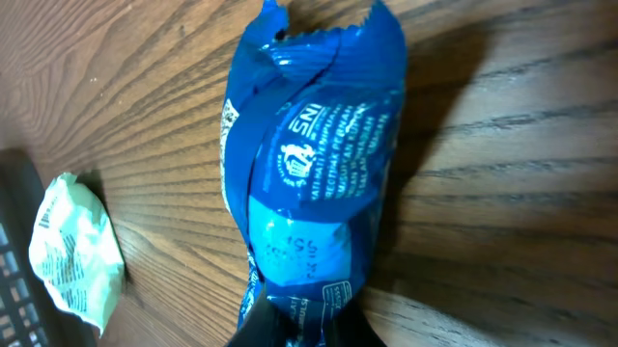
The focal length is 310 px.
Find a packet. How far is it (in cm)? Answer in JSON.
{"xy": [312, 110], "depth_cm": 5.6}
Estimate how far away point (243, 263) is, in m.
0.140
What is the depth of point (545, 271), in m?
0.067
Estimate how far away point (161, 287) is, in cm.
21.5
